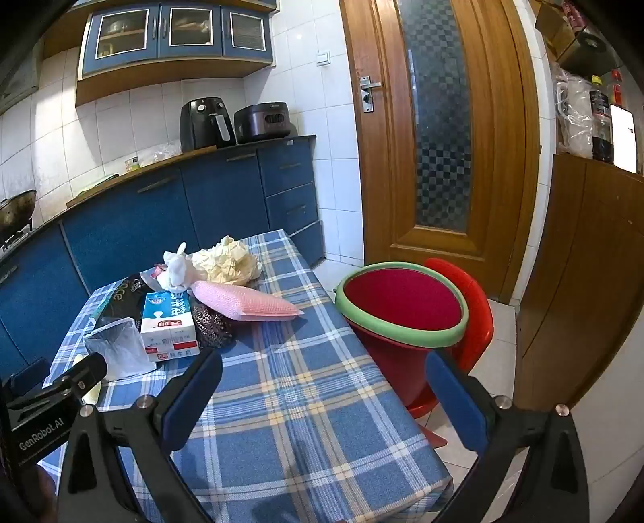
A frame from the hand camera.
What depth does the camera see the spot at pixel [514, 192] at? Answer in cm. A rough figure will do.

about 76 cm

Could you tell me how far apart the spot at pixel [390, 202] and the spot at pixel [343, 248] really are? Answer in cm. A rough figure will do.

about 48 cm

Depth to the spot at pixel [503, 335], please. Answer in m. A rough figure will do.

about 0.86 m

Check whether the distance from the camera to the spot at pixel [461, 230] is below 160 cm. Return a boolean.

true

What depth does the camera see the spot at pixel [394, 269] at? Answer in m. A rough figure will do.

about 0.52 m

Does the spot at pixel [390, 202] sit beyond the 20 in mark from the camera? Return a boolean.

true

